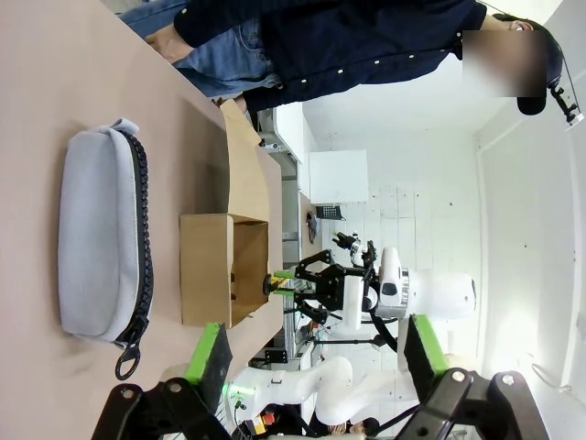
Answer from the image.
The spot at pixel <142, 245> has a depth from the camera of 0.3m.
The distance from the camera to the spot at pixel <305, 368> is 2.1m.
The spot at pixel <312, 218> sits 2.4m from the camera.
